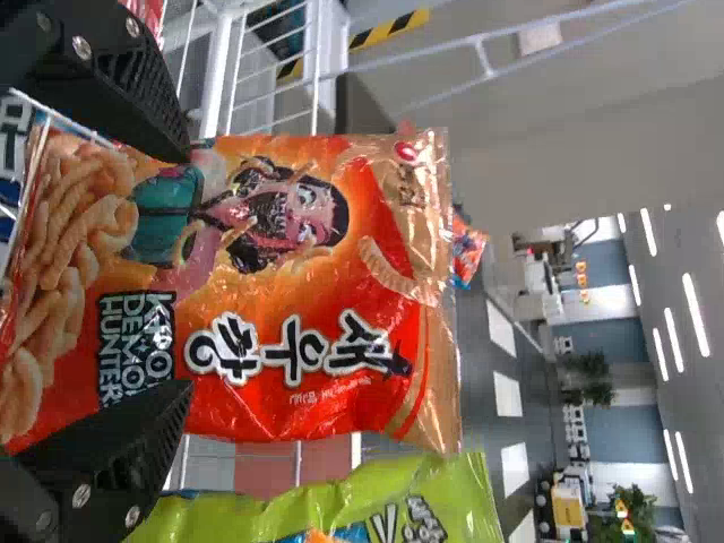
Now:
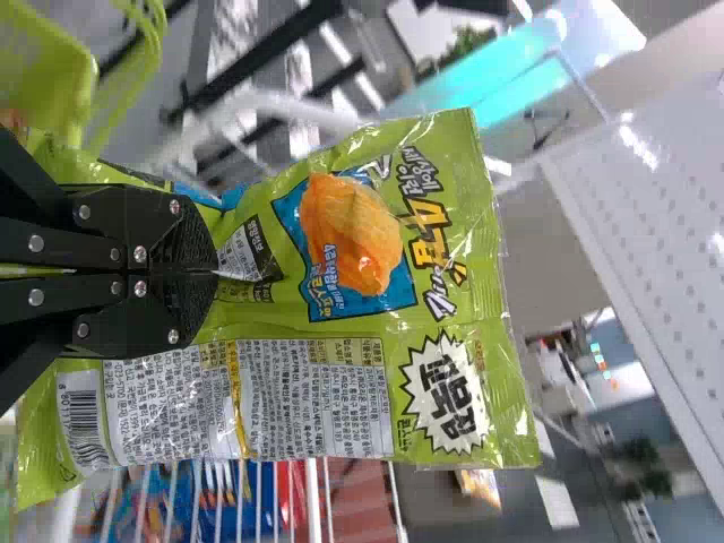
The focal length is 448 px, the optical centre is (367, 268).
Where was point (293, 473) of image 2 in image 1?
hidden
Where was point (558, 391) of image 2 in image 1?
[533, 300]
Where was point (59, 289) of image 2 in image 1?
on the gripper
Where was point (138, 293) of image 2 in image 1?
moved
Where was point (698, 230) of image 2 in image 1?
out of view
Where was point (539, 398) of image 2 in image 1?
[513, 303]
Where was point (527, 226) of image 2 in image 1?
[562, 92]
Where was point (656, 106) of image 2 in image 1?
out of view
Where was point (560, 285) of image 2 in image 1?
[578, 174]
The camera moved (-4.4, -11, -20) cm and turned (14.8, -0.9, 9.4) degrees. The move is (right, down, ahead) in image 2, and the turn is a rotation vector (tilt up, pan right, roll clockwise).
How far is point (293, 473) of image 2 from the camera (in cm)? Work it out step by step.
In image 1: hidden, so can't triangulate
Depth ≈ 47.3 cm
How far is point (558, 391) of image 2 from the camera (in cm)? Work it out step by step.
In image 1: (533, 300)
Lens distortion: small
Without the rotation = (533, 300) rotated by (-14.8, 0.9, -9.4) degrees = (562, 391)
Disparity in x = 562 - 558 = 4 px, too small to triangulate
Depth ≈ 689.8 cm
